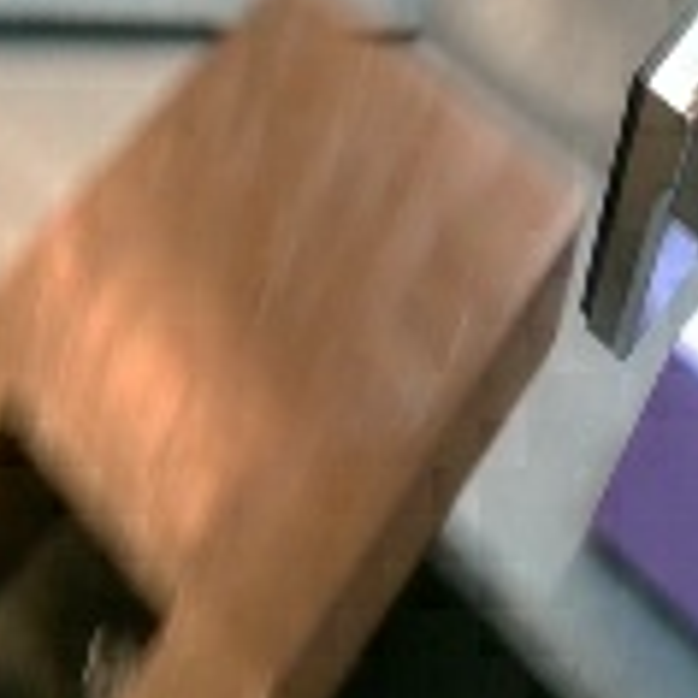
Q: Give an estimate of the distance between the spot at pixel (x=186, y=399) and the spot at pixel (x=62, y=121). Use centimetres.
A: roughly 20.4 centimetres
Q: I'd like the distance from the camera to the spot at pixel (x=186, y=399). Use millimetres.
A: Around 125 millimetres.
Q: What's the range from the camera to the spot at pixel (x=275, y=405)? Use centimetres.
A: I'd say 12.4 centimetres.
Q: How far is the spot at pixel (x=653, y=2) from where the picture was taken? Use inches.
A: About 20.7 inches from the camera.
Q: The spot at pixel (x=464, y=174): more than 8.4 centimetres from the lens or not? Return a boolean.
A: true
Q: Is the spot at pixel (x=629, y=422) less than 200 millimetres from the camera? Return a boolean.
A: false
